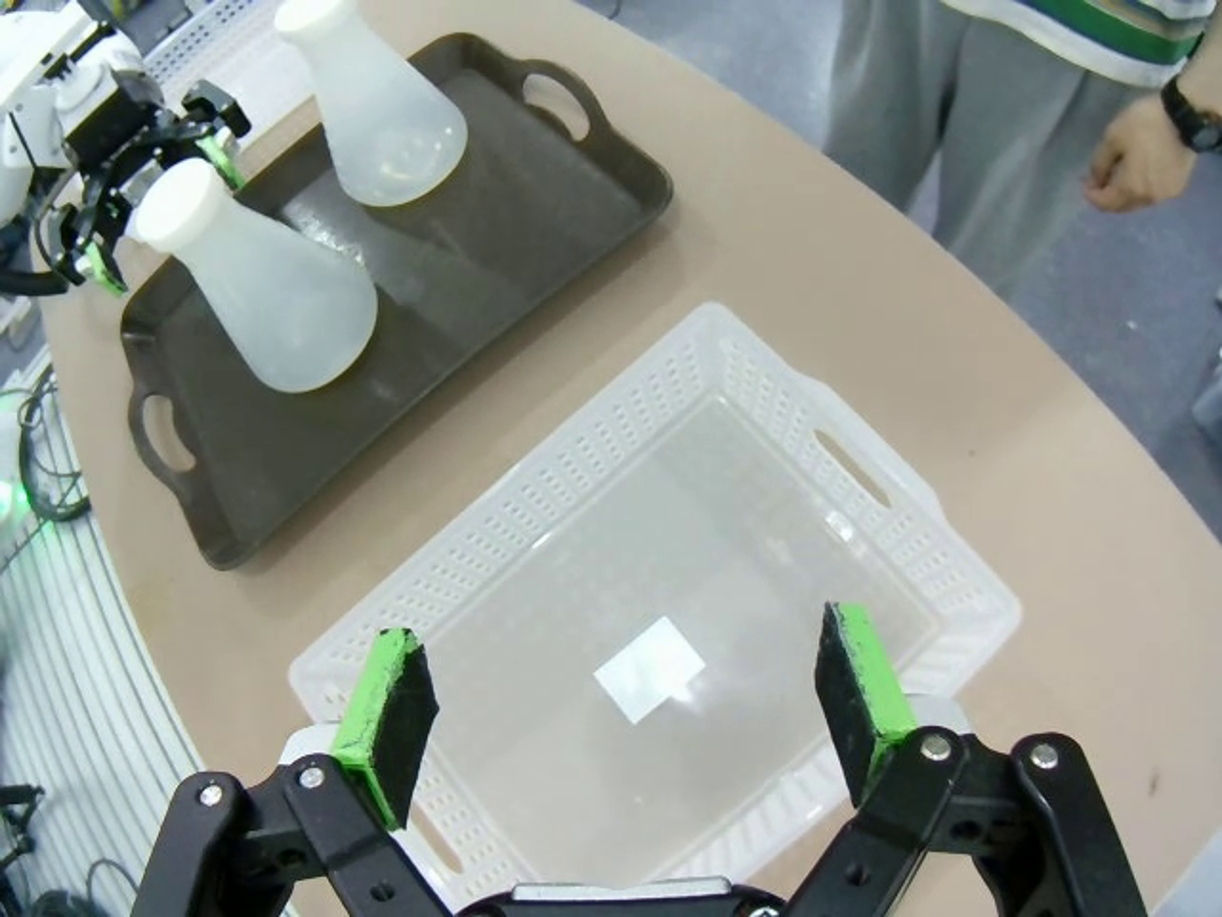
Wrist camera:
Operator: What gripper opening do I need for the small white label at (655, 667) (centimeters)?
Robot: Approx. 5.0 cm.
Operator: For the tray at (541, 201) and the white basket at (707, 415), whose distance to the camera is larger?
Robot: The tray.
